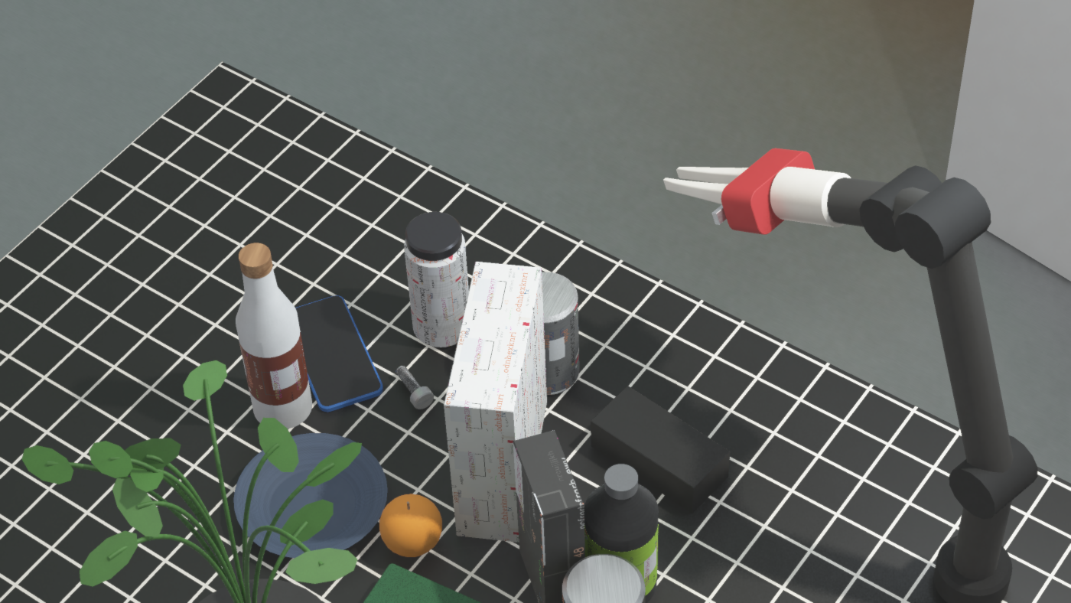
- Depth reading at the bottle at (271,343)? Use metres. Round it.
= 2.2
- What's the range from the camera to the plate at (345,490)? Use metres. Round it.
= 2.2
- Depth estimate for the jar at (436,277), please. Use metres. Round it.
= 2.2
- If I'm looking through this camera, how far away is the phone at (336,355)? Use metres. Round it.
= 2.3
